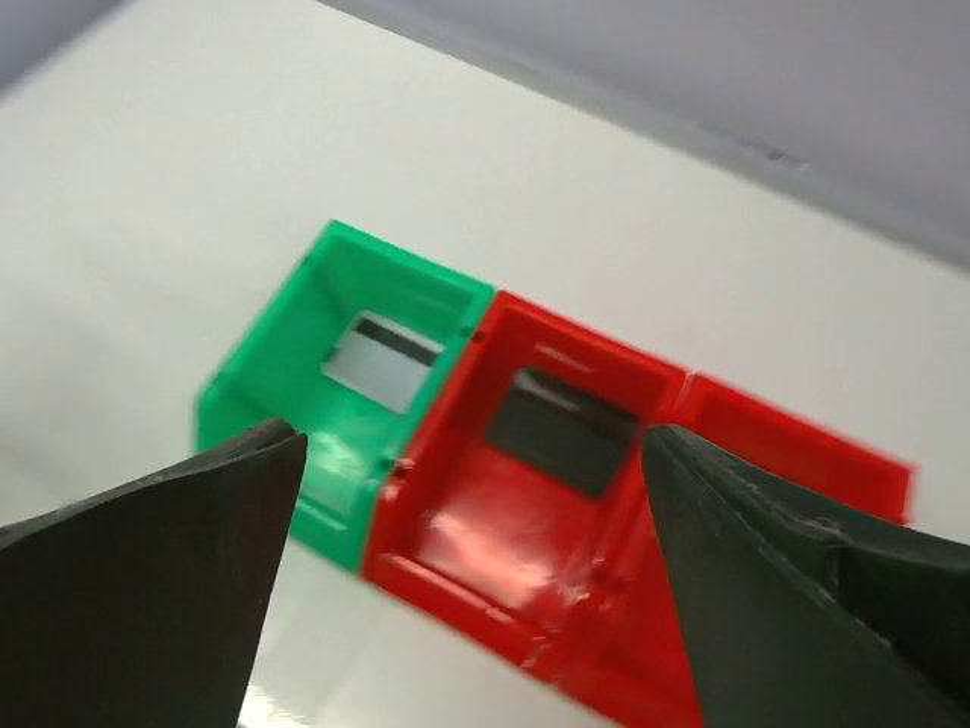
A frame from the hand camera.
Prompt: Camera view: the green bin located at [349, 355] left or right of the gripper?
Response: left

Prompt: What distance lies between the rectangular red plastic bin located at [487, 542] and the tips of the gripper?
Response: approx. 0.235 m

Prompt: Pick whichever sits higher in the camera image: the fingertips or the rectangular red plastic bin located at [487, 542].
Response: the fingertips

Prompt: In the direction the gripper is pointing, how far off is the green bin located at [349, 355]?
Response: approx. 0.189 m

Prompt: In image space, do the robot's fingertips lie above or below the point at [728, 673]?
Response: above

